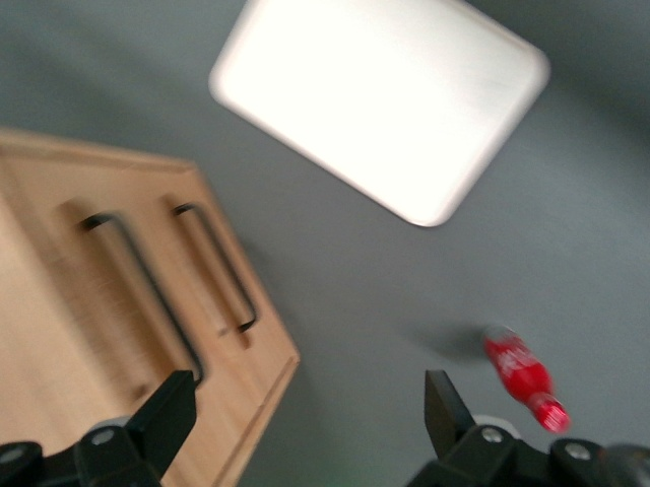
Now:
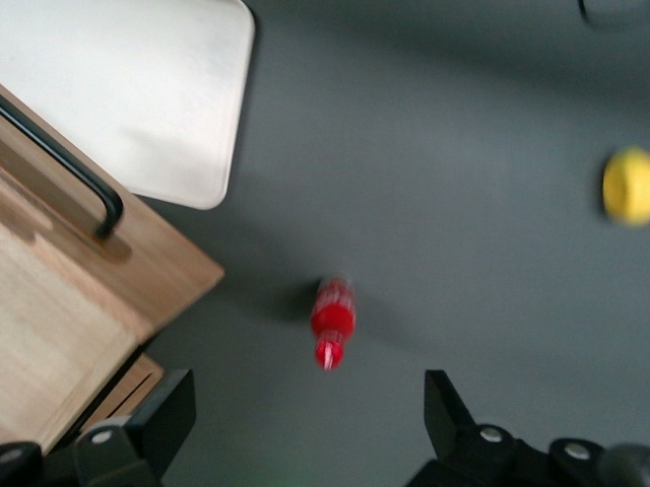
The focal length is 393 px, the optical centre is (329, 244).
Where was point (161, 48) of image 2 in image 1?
[443, 73]
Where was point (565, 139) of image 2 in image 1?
out of view
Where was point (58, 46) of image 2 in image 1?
[349, 37]
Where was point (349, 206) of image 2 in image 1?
[551, 277]
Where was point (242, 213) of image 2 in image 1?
[446, 245]
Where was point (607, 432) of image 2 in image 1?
out of view
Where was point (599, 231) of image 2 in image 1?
out of view
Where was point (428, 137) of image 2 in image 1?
out of view
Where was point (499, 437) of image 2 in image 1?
on the gripper
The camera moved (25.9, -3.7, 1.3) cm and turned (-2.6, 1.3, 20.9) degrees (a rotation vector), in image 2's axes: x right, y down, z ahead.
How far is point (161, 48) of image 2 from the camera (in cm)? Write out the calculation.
Match in image 1: (443, 73)
Lens distortion: small
With the camera's turn undone = (443, 73) rotated by (2.6, -1.3, -20.9) degrees = (363, 24)
Disparity in x = 363 - 161 = 202 px
Pixels from centre = 363 - 329 = 34 px
Depth = (focal length × move right - pixels from centre × move ahead) / disparity = (393 × 25.9 - 34 × 1.3) / 202 = (10178.7 - 44.2) / 202 = 10134.5 / 202 = 50.2 cm
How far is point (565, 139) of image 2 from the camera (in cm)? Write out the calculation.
Match in image 1: out of view, so can't triangulate
Estimated depth ≈ 49.9 cm
